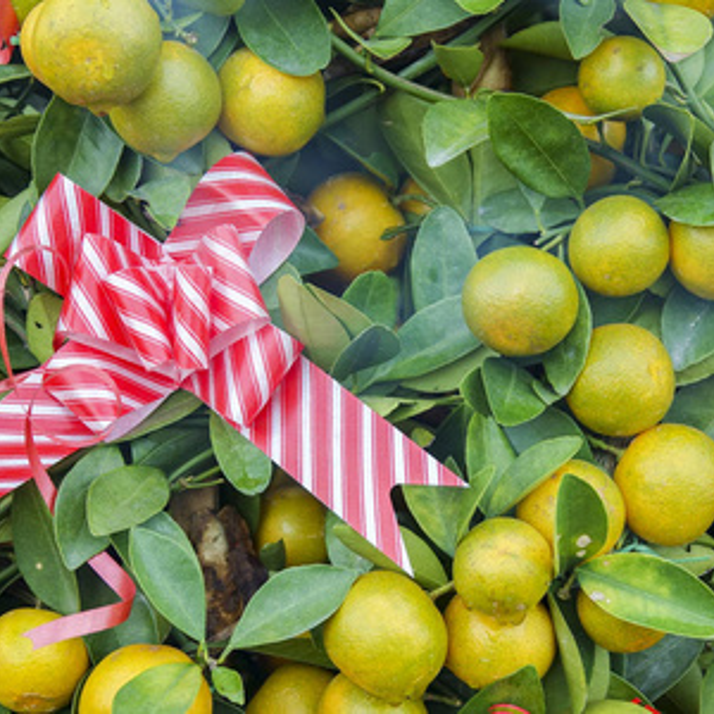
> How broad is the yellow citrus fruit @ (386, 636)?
It's about 3.9cm across.
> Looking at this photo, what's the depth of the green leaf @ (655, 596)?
44.4cm or so.
